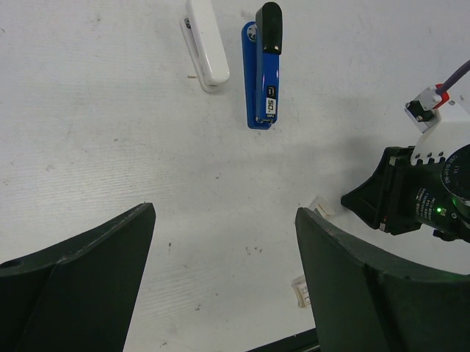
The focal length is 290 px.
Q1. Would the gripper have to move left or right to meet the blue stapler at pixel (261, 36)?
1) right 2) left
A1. 1) right

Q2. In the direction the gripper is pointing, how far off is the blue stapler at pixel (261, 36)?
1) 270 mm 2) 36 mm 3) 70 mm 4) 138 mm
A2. 1) 270 mm

